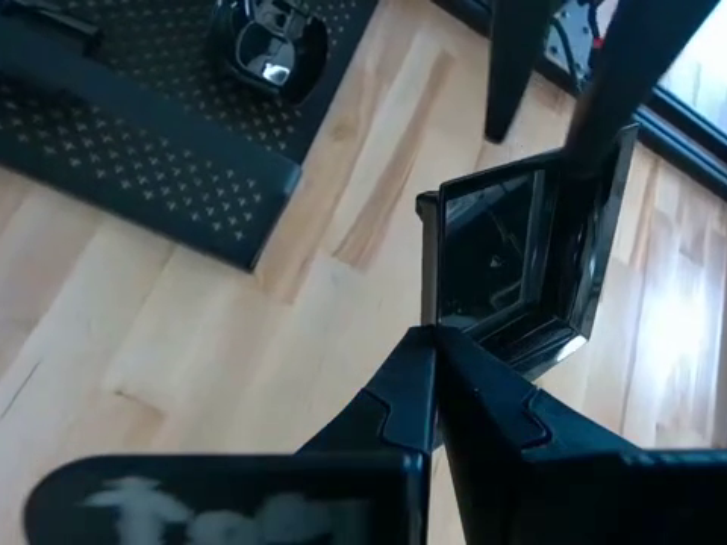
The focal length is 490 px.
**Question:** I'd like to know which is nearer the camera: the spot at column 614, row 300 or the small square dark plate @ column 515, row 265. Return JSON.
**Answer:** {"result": "small square dark plate @ column 515, row 265"}

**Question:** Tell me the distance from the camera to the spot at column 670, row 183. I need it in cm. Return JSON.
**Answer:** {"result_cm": 52.7}

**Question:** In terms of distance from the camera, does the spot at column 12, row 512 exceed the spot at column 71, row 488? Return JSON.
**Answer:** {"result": true}

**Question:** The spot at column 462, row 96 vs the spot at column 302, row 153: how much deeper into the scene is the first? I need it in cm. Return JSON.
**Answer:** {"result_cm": 7.1}

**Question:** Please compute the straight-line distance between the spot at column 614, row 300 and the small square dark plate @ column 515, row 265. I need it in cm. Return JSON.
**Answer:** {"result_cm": 39.3}

